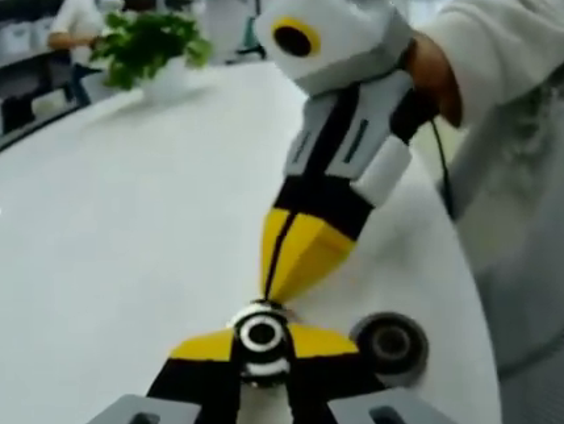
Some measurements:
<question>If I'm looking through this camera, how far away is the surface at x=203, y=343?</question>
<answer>Approximately 0.093 m.</answer>
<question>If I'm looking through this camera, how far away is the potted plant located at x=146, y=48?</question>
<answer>Approximately 0.574 m.</answer>
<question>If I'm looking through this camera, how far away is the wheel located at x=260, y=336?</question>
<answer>Approximately 0.126 m.</answer>
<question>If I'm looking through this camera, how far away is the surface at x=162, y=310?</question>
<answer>Approximately 0.157 m.</answer>
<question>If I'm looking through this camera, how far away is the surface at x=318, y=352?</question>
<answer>Approximately 0.089 m.</answer>
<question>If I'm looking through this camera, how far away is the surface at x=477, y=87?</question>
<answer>Approximately 0.146 m.</answer>
